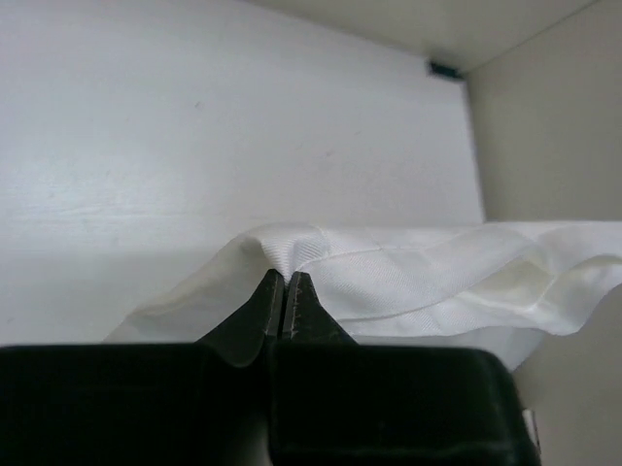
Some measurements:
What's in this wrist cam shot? A dark two-fingered gripper is pinching a piece of white fabric over a plain white surface, with pale walls or panels to the side.
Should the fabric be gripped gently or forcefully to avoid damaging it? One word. Gently
If I'm looking through this camera, how far away is the spot at pixel column 453, row 167? I need it in inches. 28.8
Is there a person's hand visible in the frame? No, there's no hand in view.
Hey, which is nearer the camera, the cloth seen at column 418, row 277 or the spot at pixel column 610, row 172? cloth seen at column 418, row 277
I want to know how far the spot at pixel column 320, row 102 is from the camera. I need it in inches. 22.5
does the spot at pixel column 423, row 274 sit further than 4 inches away from the lens
Yes or no? yes
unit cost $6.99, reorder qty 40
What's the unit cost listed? $6.99 per unit
